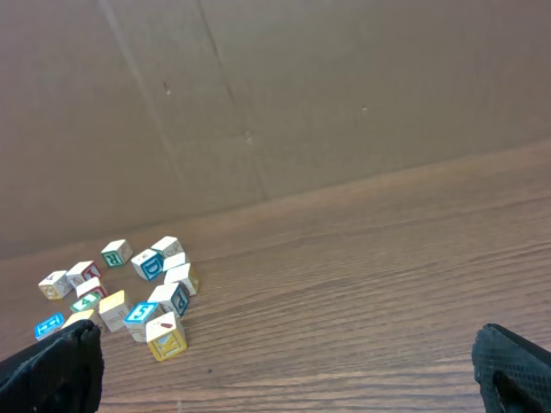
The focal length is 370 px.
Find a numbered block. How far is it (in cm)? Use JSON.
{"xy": [147, 310], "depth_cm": 40.4}
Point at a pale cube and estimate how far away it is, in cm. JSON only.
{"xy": [114, 305], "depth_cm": 43.3}
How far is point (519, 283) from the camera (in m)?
0.329
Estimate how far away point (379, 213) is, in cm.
50.7
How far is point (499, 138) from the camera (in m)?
0.571
